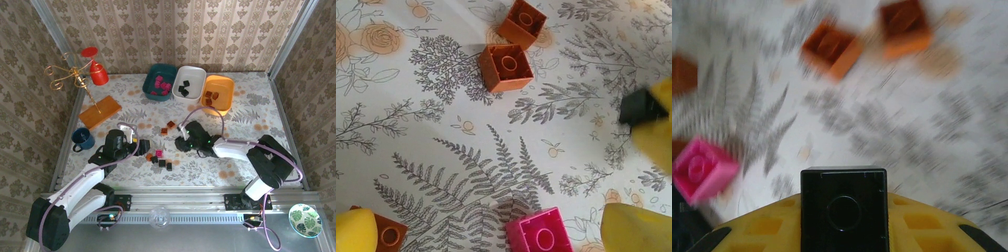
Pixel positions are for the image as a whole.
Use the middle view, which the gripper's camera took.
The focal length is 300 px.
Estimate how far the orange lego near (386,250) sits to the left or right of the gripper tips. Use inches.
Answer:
Just about 2.0 inches to the left.
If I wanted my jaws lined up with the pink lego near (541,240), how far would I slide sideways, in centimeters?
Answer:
3.5 centimeters to the right to line up with the pink lego near (541,240).
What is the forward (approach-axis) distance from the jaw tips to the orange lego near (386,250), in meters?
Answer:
Estimated 0.034 meters.
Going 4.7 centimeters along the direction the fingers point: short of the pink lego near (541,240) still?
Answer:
Yes.
